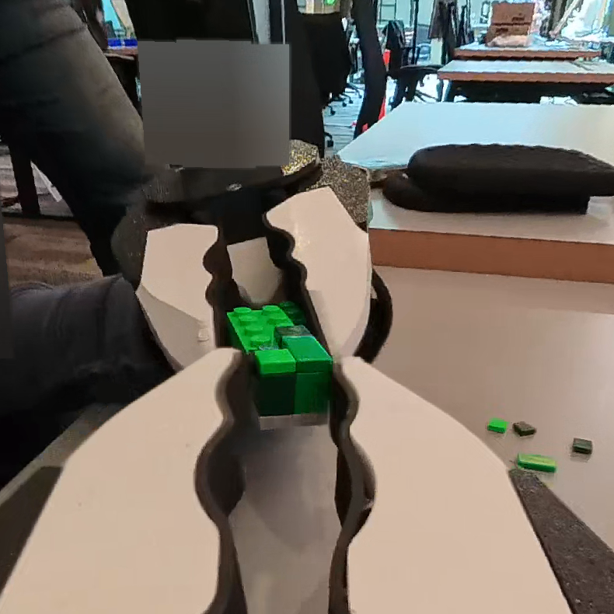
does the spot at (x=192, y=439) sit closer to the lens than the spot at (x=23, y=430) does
Yes
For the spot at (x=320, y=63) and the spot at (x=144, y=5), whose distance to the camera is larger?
The spot at (x=320, y=63)
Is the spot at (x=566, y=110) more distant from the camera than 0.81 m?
Yes
